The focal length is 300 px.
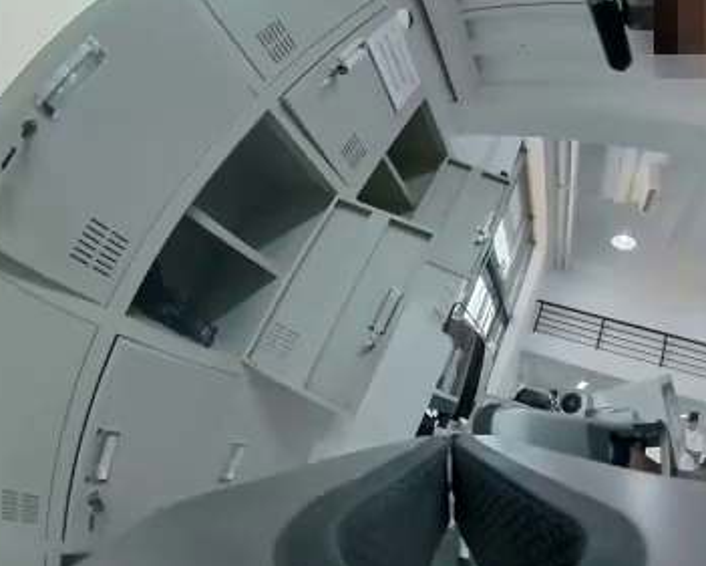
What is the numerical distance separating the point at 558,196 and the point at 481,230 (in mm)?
4942

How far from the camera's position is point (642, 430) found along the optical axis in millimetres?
113

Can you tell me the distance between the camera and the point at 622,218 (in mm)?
3950

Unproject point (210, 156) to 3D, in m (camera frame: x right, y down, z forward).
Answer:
(-0.251, -0.212, 0.511)

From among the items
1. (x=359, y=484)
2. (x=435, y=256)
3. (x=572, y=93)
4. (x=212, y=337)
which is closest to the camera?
(x=359, y=484)

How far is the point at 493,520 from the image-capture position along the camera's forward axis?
0.232 ft

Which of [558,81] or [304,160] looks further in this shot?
[558,81]

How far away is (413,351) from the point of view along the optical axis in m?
1.06

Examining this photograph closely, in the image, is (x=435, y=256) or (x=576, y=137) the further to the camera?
(x=576, y=137)

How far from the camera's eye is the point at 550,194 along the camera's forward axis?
4.45 m

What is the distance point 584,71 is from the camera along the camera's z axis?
49.02 inches

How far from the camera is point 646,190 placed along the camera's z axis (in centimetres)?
326.9

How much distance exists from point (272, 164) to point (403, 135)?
52.8 cm

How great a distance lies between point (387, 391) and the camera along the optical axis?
3.249 feet

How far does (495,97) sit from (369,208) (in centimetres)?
169.2

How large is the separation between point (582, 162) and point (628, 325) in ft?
11.71

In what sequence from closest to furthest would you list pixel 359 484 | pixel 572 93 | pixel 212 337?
pixel 359 484 < pixel 212 337 < pixel 572 93

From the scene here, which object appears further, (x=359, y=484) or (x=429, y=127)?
(x=429, y=127)

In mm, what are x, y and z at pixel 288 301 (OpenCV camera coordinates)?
(-140, 39, 680)

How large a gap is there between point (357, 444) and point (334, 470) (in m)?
0.95

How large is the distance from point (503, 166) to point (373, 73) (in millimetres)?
2600

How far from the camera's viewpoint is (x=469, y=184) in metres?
0.99

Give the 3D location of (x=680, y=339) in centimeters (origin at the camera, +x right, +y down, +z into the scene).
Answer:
(621.5, 109.3, 355.4)
